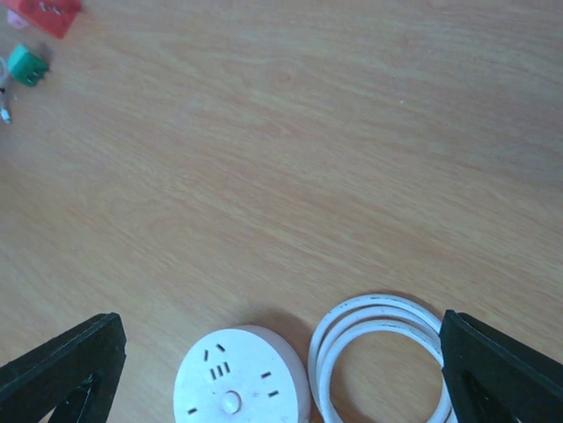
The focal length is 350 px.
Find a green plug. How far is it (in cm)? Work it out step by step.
Location: (28, 68)
Edge pixels: (16, 79), (34, 55)
Size in the image = √((34 − 16)² + (79 − 55)²) = 30 px
Physical size ≈ 4.2 cm
Depth = focal length × physical size ÷ size in the image = 350 × 4.2 ÷ 30 = 49.0 cm
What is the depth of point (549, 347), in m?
0.207
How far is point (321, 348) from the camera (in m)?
0.248
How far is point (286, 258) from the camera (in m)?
0.282
